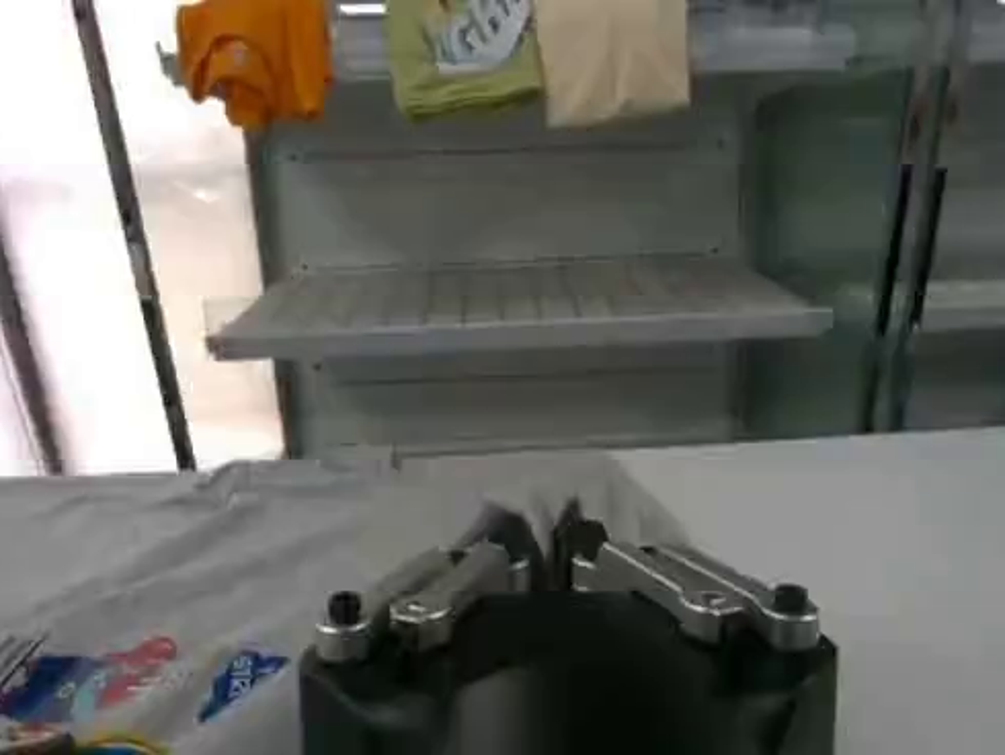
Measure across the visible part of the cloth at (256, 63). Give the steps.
Physical size: about 19.1 cm
Endpoints: (179, 63), (331, 63)
Size in pixels = 331 - 179 = 152 px
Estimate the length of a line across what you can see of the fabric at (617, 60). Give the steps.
Physical size: about 18.7 cm
Endpoints: (542, 64), (688, 57)
Size in pixels = sqrt((688 - 542)^2 + (64 - 57)^2) = 146 px
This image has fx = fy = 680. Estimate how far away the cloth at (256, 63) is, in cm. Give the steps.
Depth = focal length * physical size / size in pixels = 680 * 19.1 / 152 = 85.4 cm
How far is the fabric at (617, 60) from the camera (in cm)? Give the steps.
Depth = focal length * physical size / size in pixels = 680 * 18.7 / 146 = 87.1 cm
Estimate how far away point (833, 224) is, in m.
1.012
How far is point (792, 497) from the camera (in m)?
0.400
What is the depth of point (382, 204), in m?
1.276
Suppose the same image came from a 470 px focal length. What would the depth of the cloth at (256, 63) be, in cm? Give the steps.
Depth = focal length * physical size / size in pixels = 470 * 19.1 / 152 = 59.1 cm
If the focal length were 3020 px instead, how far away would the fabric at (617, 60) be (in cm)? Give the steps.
Depth = focal length * physical size / size in pixels = 3020 * 18.7 / 146 = 386.8 cm
